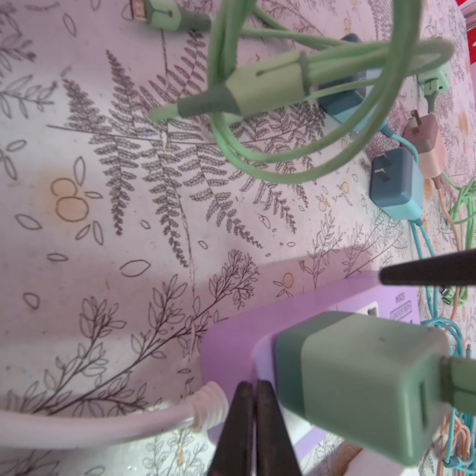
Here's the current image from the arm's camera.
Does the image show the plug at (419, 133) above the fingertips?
yes
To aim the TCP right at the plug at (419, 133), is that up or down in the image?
up
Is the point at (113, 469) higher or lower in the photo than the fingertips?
lower
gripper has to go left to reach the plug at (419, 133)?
no
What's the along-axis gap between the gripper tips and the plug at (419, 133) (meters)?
0.227
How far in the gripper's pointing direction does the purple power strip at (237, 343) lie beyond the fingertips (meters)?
0.013
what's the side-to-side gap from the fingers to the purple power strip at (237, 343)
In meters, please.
left: 0.005
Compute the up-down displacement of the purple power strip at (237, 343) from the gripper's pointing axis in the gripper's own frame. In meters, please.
up: 0.009
